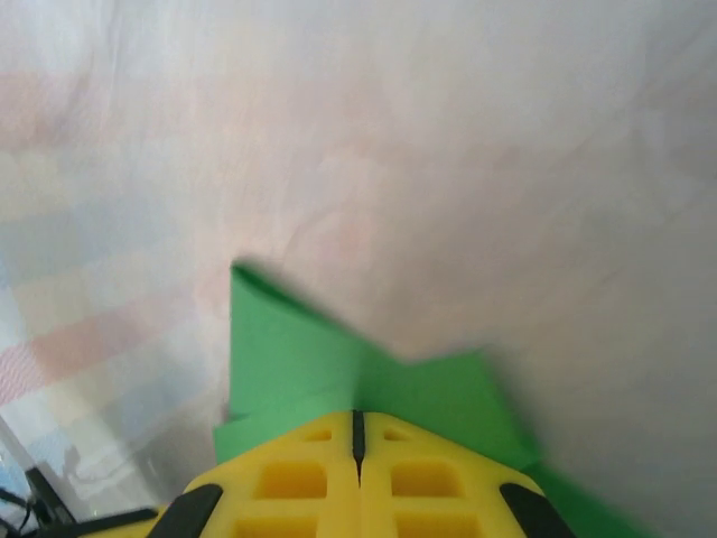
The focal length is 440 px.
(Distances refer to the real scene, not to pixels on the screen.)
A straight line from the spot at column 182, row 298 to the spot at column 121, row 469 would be 16.9 centimetres long.
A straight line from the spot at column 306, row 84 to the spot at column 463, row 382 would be 5.6 centimetres long.
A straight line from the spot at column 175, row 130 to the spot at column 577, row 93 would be 8.7 centimetres long.
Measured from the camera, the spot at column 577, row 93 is 5.0 centimetres away.
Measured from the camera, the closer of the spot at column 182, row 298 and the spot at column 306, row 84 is the spot at column 306, row 84.
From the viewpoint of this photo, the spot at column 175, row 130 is 10.3 centimetres away.
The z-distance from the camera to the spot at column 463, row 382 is 7.2 centimetres.
